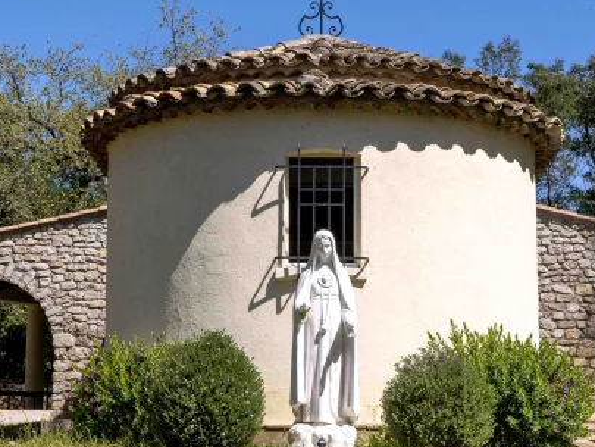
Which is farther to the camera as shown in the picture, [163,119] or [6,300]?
[6,300]

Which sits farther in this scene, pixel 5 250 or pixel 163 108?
pixel 5 250

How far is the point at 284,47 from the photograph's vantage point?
1392cm

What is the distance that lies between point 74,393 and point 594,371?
1097 centimetres

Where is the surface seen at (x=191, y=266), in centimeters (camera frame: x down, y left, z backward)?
(46, 112, -1242)

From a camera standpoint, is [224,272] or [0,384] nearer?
[224,272]

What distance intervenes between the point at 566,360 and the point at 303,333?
2.62 m

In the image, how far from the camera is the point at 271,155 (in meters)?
12.3

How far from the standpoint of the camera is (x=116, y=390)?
1118 cm

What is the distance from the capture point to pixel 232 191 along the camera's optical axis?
12.4 m

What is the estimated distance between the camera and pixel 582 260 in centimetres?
2103

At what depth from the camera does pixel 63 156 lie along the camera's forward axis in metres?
32.3

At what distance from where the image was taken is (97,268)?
21.6 m

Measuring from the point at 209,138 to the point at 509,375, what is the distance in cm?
409

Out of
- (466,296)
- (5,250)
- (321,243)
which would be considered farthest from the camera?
(5,250)

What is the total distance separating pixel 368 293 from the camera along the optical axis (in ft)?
39.7

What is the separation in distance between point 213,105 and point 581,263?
10.7m

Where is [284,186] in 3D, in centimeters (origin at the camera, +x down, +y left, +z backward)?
(-39, 14, -1232)

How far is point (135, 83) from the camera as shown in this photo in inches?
539

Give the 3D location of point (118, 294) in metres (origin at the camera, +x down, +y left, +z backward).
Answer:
(0.81, 2.03, -13.30)

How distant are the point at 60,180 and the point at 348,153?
21475 millimetres

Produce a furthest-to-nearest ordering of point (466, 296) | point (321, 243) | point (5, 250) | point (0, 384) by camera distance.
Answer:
point (0, 384) > point (5, 250) > point (466, 296) > point (321, 243)

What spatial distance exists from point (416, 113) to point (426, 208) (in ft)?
3.34
